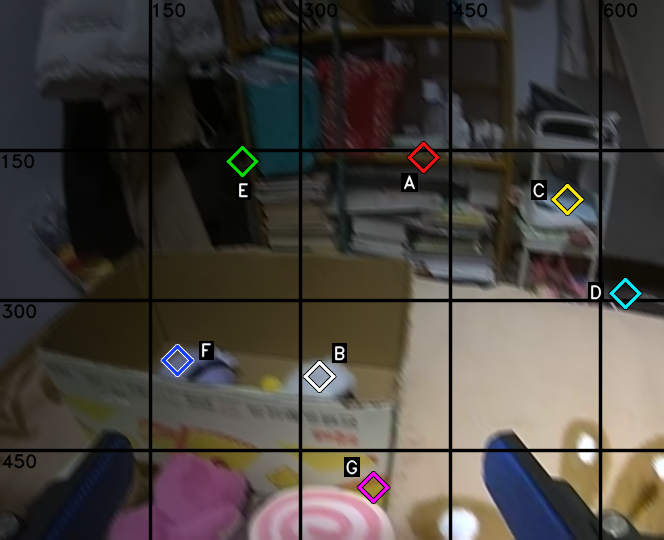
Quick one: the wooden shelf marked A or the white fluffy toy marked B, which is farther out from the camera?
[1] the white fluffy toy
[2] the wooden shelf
2
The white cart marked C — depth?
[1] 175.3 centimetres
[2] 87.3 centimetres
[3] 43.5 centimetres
2
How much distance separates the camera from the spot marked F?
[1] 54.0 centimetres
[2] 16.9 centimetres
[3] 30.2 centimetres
3
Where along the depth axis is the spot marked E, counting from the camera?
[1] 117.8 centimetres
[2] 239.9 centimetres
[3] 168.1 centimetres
1
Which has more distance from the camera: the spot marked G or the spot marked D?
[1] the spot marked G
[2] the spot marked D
2
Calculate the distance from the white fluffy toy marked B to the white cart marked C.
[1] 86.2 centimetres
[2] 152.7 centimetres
1
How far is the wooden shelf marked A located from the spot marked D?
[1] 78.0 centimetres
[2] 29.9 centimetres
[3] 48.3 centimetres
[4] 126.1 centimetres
1
